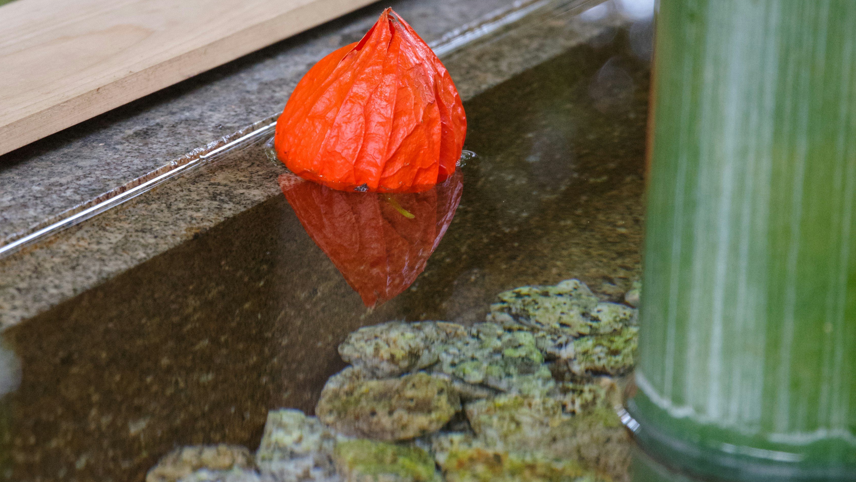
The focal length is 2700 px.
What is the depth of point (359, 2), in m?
0.912
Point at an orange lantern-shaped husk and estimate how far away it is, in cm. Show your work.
Location: (375, 116)
Edges: (277, 150), (455, 86)
Size in the image = √((455 − 277)² + (150 − 86)²) = 189 px
Real size ≈ 5.4 cm
Distance from the camera = focal length × real size / size in the image = 2700 × 5.4 / 189 = 77.1 cm
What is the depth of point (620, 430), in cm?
66.2
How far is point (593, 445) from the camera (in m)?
0.656
